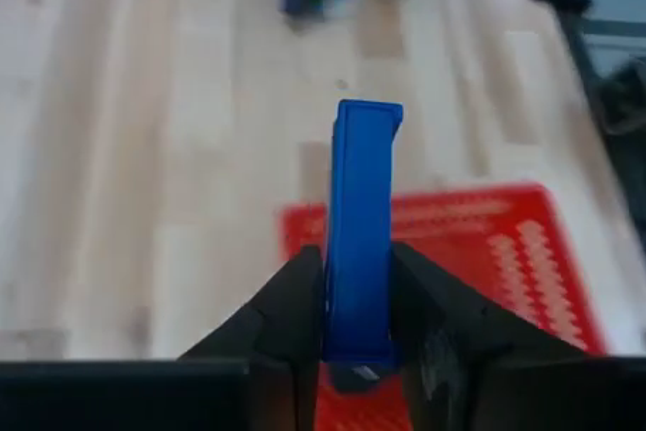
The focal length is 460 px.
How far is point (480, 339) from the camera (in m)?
0.062
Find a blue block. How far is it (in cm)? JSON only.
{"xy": [357, 268], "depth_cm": 9.7}
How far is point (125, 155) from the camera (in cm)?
29.3
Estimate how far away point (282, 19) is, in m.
0.357
